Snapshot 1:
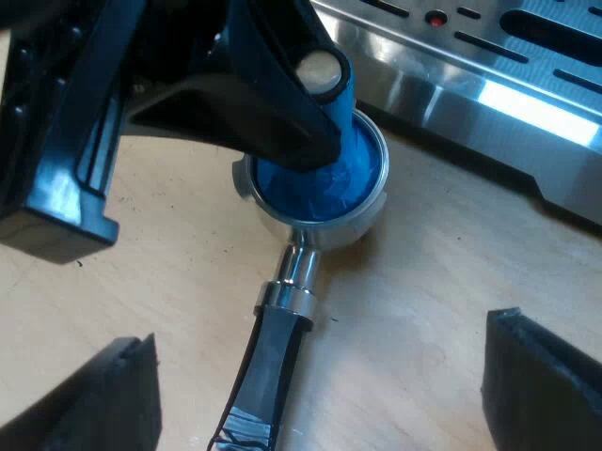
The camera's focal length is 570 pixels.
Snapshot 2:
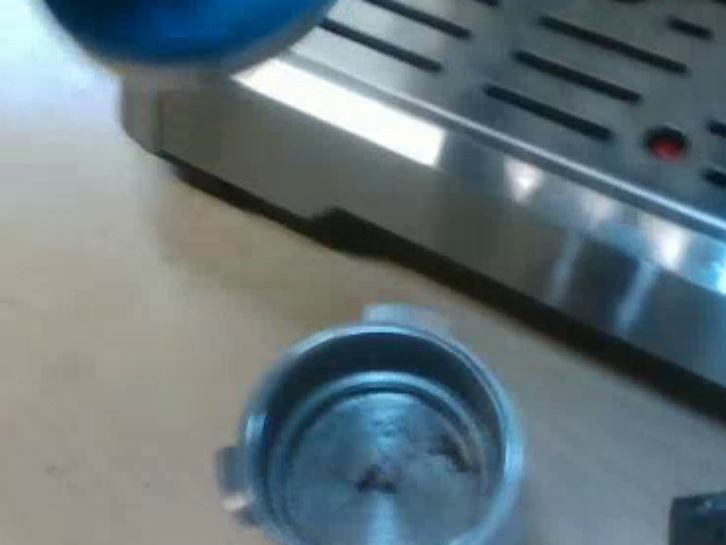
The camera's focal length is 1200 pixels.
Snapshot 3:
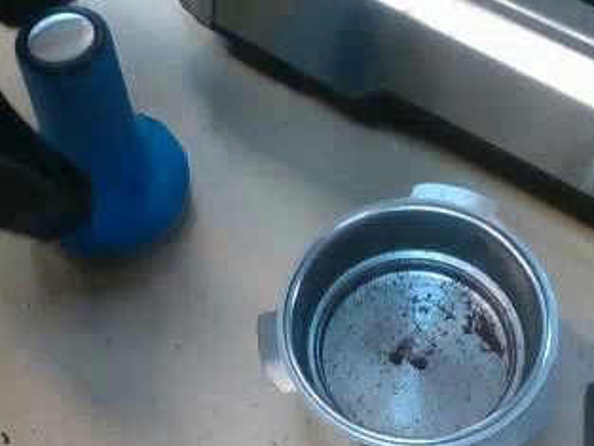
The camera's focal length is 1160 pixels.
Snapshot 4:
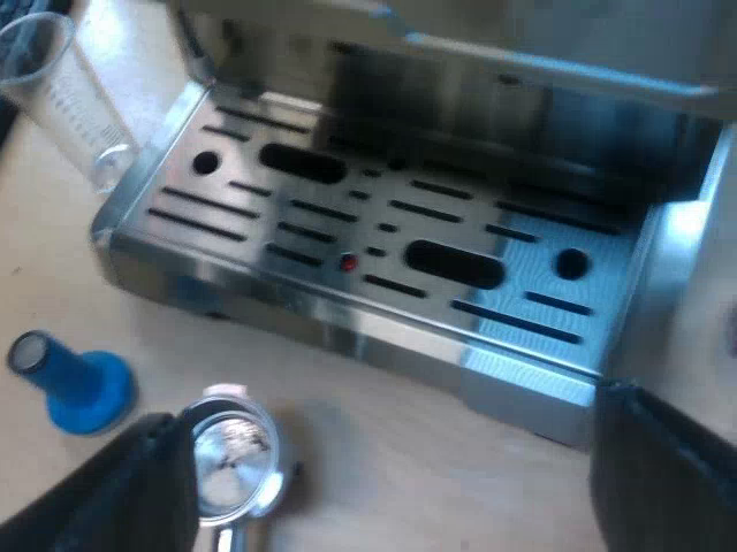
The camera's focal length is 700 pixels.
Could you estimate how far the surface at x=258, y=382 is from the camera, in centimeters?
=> approx. 41.2 cm
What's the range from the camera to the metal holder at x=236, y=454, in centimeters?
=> approx. 34.7 cm
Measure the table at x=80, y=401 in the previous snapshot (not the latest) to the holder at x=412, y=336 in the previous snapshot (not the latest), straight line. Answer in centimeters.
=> approx. 9.9 cm
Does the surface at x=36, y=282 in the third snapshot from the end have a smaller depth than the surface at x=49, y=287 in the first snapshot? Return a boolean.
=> false
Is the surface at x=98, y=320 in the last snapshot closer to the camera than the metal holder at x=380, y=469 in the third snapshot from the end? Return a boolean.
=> false
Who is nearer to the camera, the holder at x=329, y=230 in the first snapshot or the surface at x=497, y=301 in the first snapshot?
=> the holder at x=329, y=230 in the first snapshot
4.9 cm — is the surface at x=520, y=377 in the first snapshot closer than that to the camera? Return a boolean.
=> false
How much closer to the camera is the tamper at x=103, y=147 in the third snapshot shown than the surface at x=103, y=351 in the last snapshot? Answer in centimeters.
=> 12.4 cm
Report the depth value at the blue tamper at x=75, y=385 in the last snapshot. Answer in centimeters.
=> approx. 38.8 cm
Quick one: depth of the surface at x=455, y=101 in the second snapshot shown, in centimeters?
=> approx. 32.2 cm
